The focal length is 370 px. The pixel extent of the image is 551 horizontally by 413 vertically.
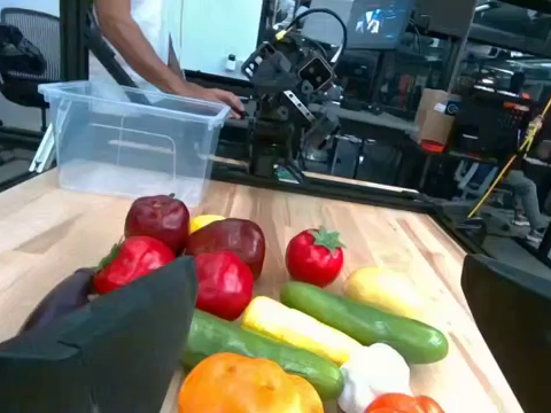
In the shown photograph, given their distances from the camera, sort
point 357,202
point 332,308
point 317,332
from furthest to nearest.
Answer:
point 357,202 → point 332,308 → point 317,332

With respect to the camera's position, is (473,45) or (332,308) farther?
(473,45)

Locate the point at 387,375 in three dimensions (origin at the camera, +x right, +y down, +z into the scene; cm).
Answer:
(8.3, 12.4, 26.7)

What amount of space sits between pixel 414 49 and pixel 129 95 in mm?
3776

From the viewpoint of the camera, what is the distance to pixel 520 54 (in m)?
4.102

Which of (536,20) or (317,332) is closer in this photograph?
(317,332)

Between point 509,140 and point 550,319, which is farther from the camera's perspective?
point 509,140

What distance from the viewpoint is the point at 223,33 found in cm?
306.8

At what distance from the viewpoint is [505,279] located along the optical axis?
0.084 m

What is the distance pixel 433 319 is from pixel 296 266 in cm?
17.3

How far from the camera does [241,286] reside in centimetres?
34.0

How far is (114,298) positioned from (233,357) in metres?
0.194

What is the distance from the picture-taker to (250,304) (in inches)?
13.15

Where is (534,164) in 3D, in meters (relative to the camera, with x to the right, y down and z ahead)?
(1.883, -0.305, 2.560)

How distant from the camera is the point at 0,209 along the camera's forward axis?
502mm

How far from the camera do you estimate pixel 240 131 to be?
3.388 ft

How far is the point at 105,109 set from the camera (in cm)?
53.5

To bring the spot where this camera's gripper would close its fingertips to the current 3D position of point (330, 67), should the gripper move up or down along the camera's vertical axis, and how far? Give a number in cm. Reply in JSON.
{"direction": "up", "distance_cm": 24.2}

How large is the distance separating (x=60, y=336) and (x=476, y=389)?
1.230 feet

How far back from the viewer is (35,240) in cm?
44.8

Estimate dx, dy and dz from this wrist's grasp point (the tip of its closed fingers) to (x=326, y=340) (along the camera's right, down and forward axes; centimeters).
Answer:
(2.6, 9.5, 20.7)

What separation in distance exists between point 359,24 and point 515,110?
1665mm

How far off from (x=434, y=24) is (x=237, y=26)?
2138mm

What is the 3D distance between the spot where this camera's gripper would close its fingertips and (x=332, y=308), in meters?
0.262

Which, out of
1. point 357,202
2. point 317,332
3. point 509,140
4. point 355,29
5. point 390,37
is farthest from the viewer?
point 509,140

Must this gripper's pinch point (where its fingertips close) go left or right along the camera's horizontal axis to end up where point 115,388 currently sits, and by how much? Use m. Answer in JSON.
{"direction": "left", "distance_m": 0.048}

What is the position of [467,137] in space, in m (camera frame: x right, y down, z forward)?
(1.290, -0.466, 2.401)
